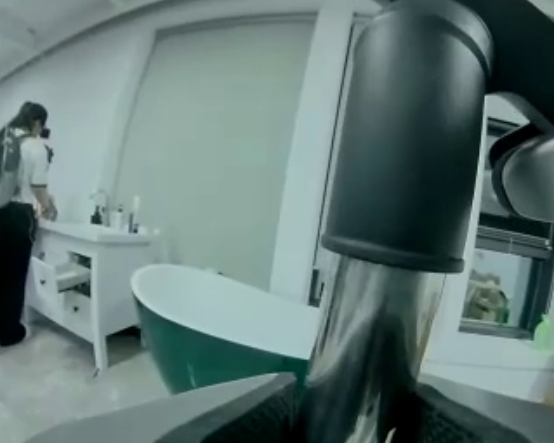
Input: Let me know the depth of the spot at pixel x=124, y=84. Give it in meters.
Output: 2.042
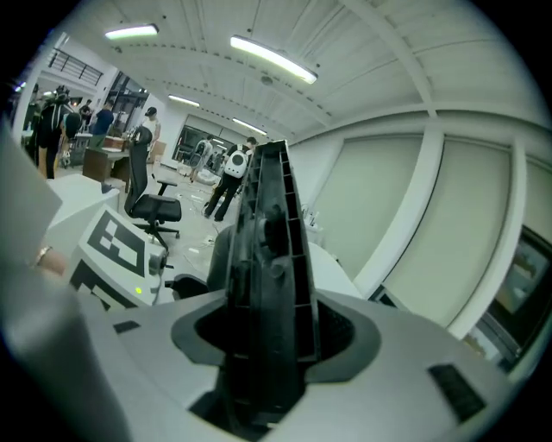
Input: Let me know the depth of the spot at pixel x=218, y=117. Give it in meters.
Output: 3.544
